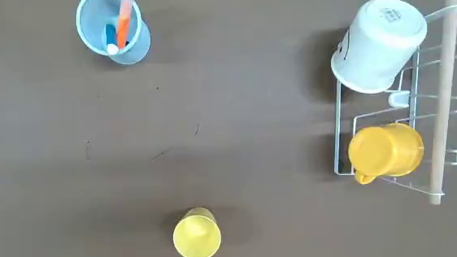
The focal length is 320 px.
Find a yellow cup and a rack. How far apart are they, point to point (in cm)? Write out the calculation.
Yellow cup: pixel (389, 150), depth ~ 39.3 cm
Rack: pixel (401, 98), depth ~ 39.1 cm
Difference across the image ~ 6.7 cm
Depth difference = 39.3 - 39.1 = 0.2 cm
Distance = sqrt(difference across the image**2 + depth difference**2) = sqrt(6.7**2 + 0.2**2) = 6.7 cm
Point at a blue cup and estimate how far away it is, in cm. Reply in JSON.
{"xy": [98, 7], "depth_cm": 45.9}
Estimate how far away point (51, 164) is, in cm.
56.5
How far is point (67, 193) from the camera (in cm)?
57.5
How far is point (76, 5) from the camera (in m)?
0.519
